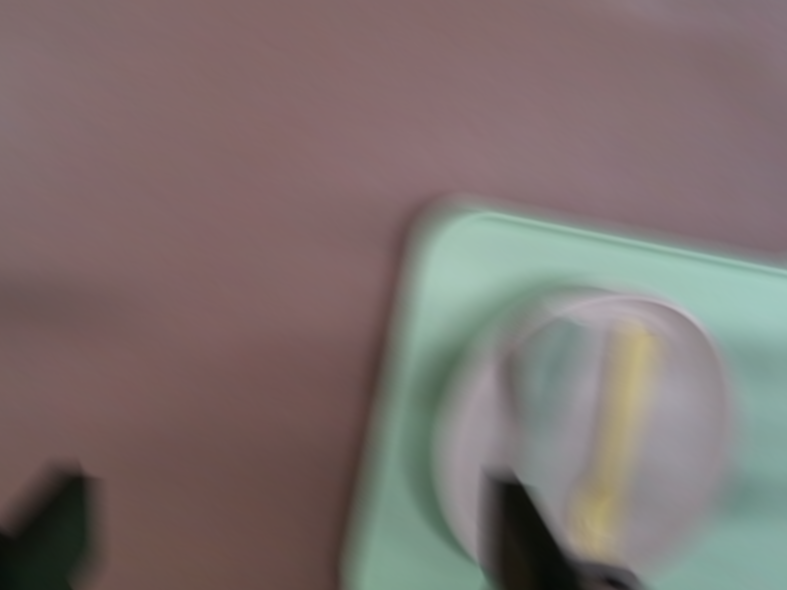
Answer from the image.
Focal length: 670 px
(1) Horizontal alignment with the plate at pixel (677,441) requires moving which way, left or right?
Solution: right
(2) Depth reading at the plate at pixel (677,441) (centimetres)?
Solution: about 43.3 cm
